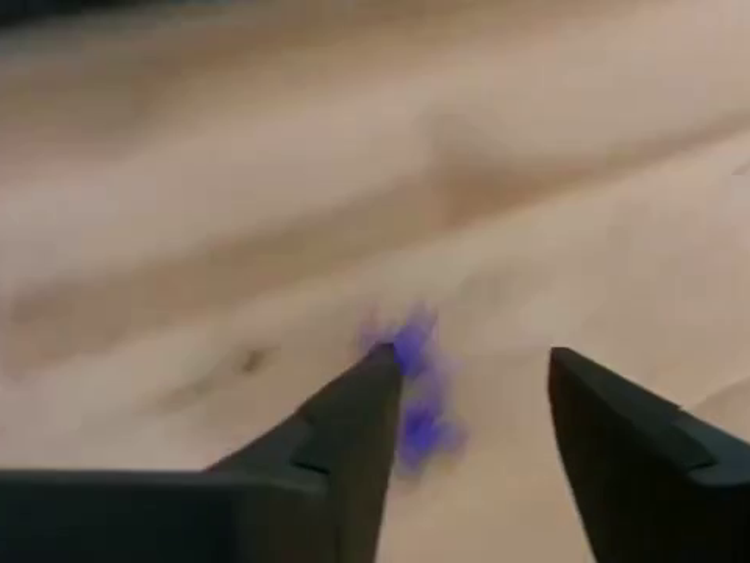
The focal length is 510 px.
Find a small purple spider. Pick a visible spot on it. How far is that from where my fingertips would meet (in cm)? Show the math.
Where the fingertips would meet: pixel (481, 373), depth ≈ 11.0 cm
Small purple spider: pixel (428, 435), depth ≈ 16.6 cm
Forward = object depth - fingertip depth = 16.6 - 11.0 = 5.6 cm
Right of the fingertips ≈ -1.2 cm
Down from the fingertips ≈ 3.0 cm
Straight-line distance = √(forward² + right² + down²) = √(5.6² + (-1.2)² + 3.0²) = 6.5 cm
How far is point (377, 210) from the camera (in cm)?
16.8
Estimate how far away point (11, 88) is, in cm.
14.7
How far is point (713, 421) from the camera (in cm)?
18.9
